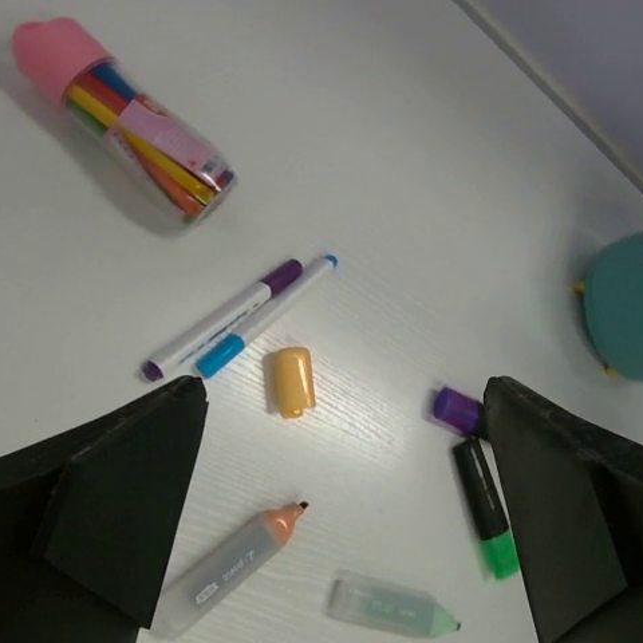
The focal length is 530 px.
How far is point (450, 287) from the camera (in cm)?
42.5
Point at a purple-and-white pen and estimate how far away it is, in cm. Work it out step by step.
Position in the image: (213, 327)
Edge pixels: (145, 375), (302, 266)
Size in pixels = √((302 - 145)² + (375 - 266)²) = 191 px
True size ≈ 12.0 cm
Depth = focal length × true size / size in pixels = 530 × 12.0 / 191 = 33.3 cm
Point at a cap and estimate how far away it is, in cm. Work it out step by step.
Position in the image: (55, 50)
Edge pixels: (29, 77), (80, 25)
Size in pixels = √((80 - 29)² + (77 - 25)²) = 73 px
True size ≈ 3.8 cm
Depth = focal length × true size / size in pixels = 530 × 3.8 / 73 = 27.6 cm
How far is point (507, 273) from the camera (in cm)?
46.2
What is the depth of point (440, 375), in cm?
40.4
